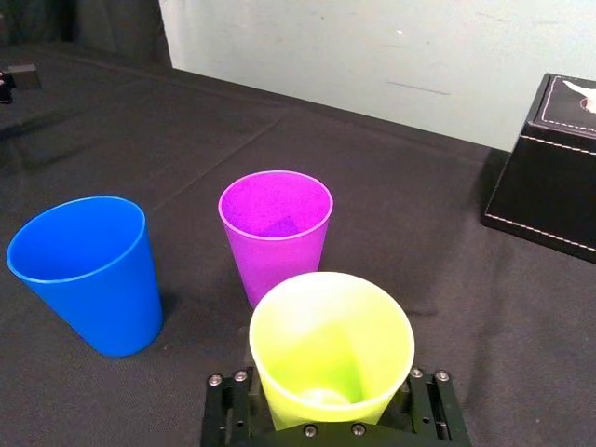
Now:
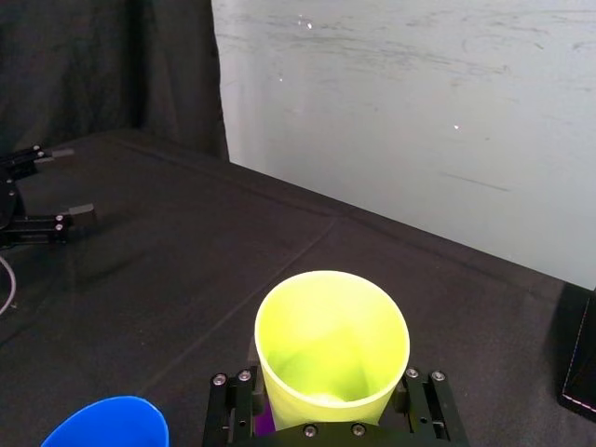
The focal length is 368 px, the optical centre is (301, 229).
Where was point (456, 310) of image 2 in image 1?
[400, 170]
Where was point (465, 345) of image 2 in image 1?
[407, 192]
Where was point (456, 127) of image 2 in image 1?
[399, 32]
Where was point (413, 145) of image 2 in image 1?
[359, 55]
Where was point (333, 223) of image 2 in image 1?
[285, 113]
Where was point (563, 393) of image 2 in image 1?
[486, 213]
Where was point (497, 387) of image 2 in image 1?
[434, 218]
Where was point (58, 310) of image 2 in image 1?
[8, 189]
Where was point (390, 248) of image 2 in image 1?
[340, 129]
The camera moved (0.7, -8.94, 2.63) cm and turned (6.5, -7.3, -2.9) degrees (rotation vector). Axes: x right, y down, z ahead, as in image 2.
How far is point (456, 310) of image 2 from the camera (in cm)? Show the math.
Match in image 1: (400, 170)
Lens distortion: small
With the camera's turn undone = (400, 170) rotated by (-6.5, 7.3, 2.9) degrees = (453, 217)
Disparity in y = 217 − 310 = -93 px
Pixels from centre = 217 − 229 = -12 px
Depth = (focal length × move down − pixels from centre × move ahead) ÷ disparity = (368 × (-8.94) − (-12) × 2.63) ÷ (-93) = (-3289.92 − (-31.56)) ÷ (-93) = -3258.36 ÷ (-93) = 35.0 cm
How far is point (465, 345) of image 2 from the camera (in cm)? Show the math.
Match in image 1: (407, 192)
Lens distortion: small
With the camera's turn undone = (407, 192) rotated by (-6.5, 7.3, 2.9) degrees = (460, 240)
Disparity in y = 240 − 345 = -105 px
Pixels from centre = 240 − 229 = 11 px
Depth = (focal length × move down − pixels from centre × move ahead) ÷ disparity = (368 × (-8.94) − 11 × 2.63) ÷ (-105) = (-3289.92 − 28.93) ÷ (-105) = -3318.85 ÷ (-105) = 31.6 cm
